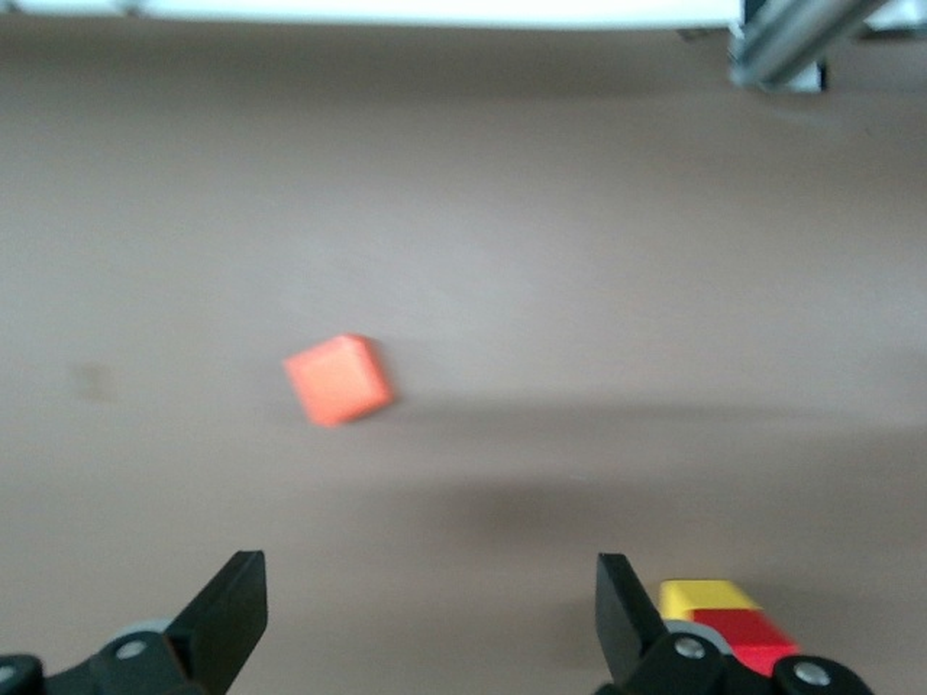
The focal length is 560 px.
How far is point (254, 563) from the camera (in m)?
0.14
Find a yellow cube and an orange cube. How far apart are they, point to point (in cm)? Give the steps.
Yellow cube: at (684, 597), depth ≈ 41.5 cm
Orange cube: at (339, 380), depth ≈ 38.4 cm
Difference across the image ≈ 29.7 cm
Depth difference = 41.5 - 38.4 = 3.1 cm
Straight-line distance = √(difference across the image² + depth difference²) = √(29.7² + 3.1²) = 29.9 cm
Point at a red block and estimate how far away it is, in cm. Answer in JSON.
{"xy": [758, 643], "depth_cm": 34.7}
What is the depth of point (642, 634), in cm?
11.3
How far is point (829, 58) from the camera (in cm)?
42.6
